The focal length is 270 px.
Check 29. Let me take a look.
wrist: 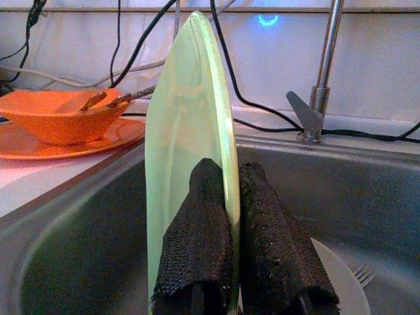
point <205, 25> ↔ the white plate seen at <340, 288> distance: 33.6 centimetres
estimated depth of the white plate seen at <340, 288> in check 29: 30.8 centimetres
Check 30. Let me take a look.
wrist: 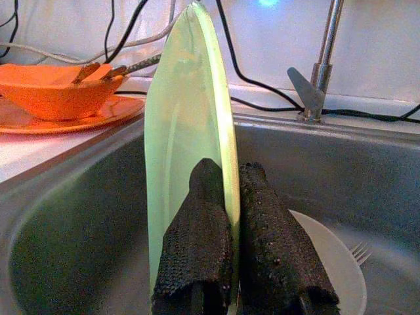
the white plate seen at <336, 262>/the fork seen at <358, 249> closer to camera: the white plate
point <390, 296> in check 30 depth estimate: 33.3 centimetres
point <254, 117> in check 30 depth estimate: 40.9 centimetres
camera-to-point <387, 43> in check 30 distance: 39.7 centimetres
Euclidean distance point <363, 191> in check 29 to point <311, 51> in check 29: 23.3 centimetres
